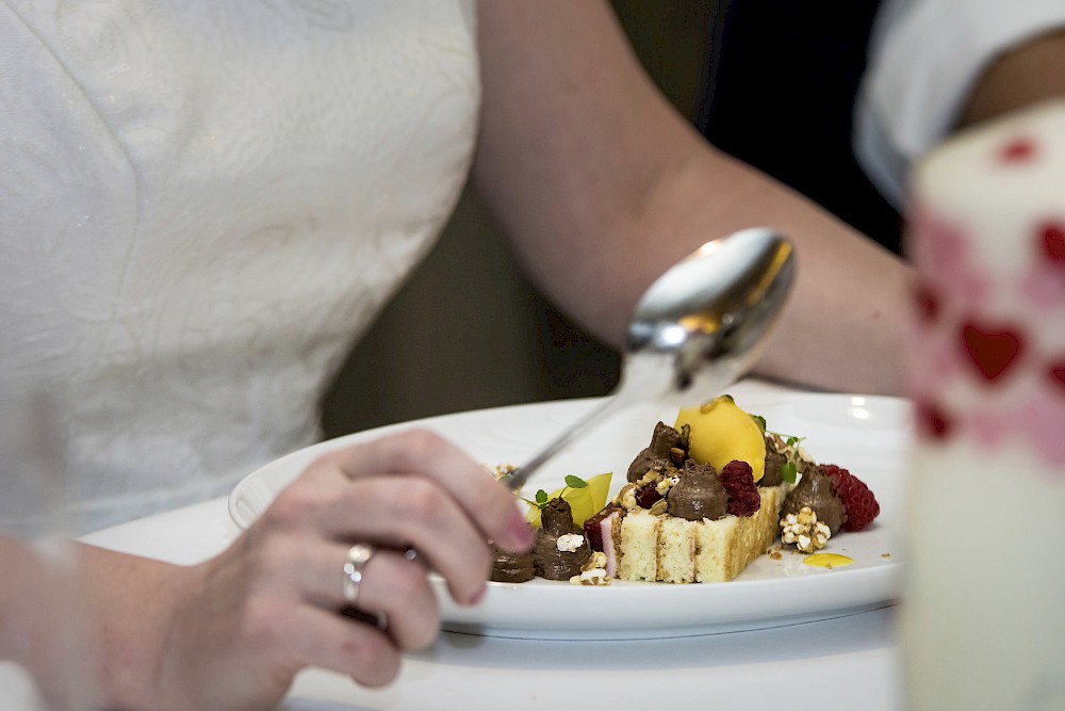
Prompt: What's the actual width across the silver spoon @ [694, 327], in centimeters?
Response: 3.8 centimeters wide.

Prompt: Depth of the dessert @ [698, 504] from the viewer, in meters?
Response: Roughly 0.681 meters from the viewpoint.

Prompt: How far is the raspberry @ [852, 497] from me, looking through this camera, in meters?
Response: The camera is 0.713 meters from the raspberry @ [852, 497].

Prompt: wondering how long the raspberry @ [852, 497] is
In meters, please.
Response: Probably 0.027 meters.

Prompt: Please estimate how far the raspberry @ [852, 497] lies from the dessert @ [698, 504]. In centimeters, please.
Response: Best guess: 6.9 centimeters.

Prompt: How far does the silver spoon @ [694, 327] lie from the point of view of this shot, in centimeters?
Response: Depth: 56.6 centimeters.

